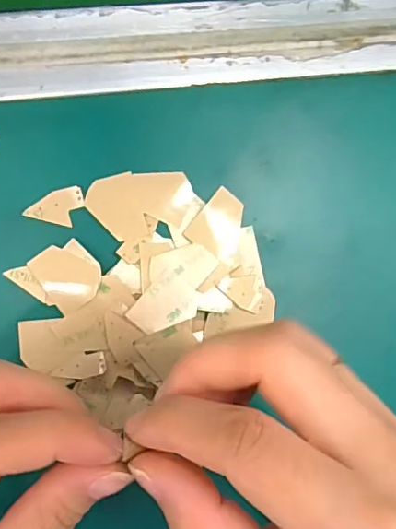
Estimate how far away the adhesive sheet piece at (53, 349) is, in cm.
23.4
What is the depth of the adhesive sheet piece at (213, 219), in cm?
24.1
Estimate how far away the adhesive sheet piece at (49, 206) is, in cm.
23.0
